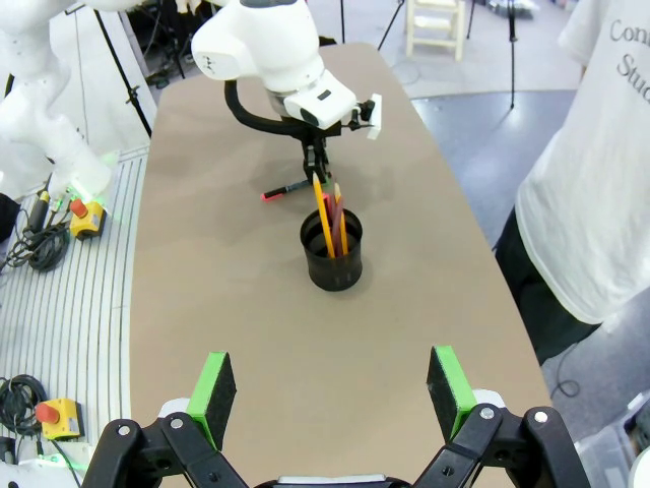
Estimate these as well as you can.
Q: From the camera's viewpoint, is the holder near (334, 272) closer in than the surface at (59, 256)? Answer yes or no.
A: Yes
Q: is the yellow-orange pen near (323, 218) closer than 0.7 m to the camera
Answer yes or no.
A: Yes
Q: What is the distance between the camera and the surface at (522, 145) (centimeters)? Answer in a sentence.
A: The distance between the lens and the surface at (522, 145) is 199 cm.
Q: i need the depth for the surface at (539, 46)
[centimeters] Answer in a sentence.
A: The distance between the lens and the surface at (539, 46) is 268 cm.
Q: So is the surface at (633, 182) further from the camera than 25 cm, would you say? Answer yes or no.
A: Yes
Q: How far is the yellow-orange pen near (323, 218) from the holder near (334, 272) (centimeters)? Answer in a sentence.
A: The segment joining the yellow-orange pen near (323, 218) and the holder near (334, 272) has a length of 8 cm.
